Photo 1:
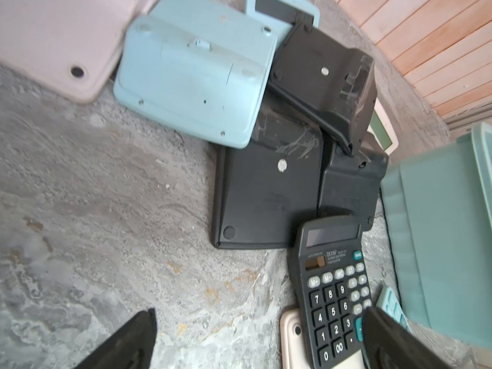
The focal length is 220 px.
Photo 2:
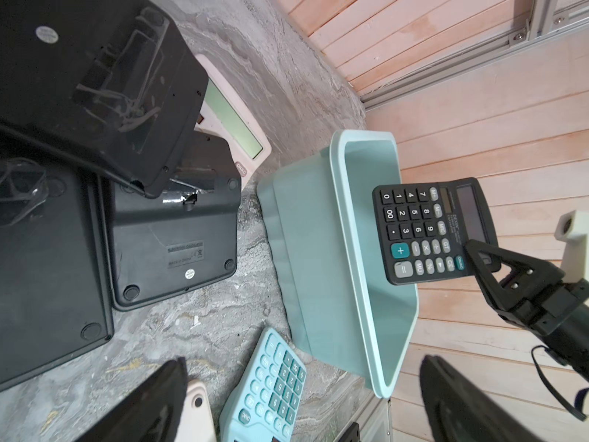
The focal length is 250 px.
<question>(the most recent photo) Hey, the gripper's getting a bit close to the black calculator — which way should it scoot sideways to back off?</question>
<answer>left</answer>
